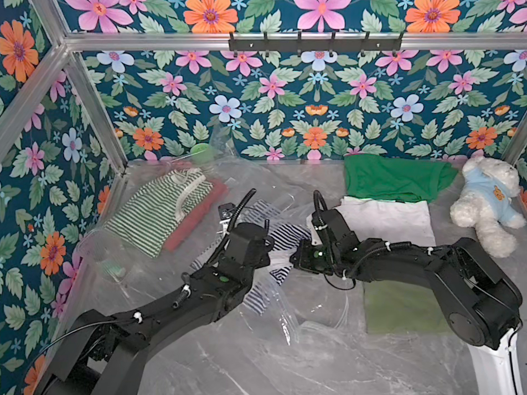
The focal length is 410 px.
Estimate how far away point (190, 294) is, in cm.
58.1
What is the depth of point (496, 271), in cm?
57.7
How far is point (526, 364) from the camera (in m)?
0.853
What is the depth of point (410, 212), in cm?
109.0
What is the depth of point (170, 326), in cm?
52.6
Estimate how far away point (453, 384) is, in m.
0.831
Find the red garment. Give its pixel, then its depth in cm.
(201, 207), 106.2 cm
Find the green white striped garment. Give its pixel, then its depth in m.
(146, 219), 1.039 m
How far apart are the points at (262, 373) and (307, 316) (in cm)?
15.5
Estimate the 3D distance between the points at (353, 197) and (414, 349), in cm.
42.1
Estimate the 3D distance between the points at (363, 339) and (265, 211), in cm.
36.7
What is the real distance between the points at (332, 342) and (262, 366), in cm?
16.0
